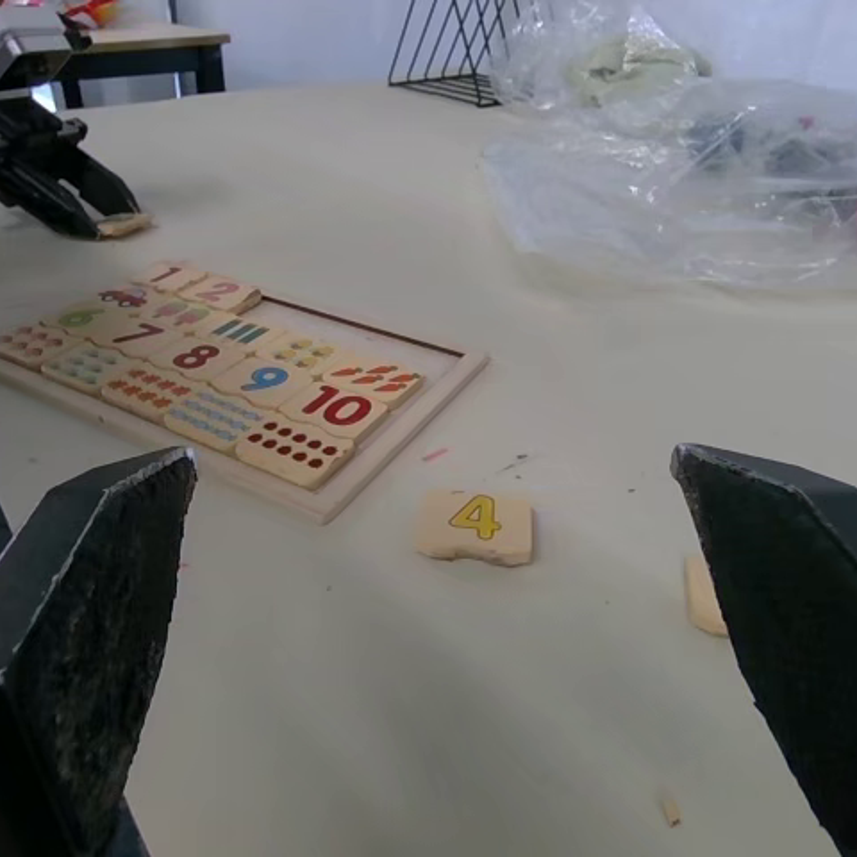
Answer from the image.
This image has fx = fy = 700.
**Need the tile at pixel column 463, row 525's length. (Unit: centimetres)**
About 3.6 cm.

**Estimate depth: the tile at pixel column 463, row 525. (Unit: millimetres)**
216 mm.

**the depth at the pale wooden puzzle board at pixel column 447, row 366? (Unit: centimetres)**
It's roughly 30.5 cm from the lens.

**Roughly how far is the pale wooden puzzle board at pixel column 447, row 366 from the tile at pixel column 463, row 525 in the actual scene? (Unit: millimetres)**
About 106 mm, straight-line.

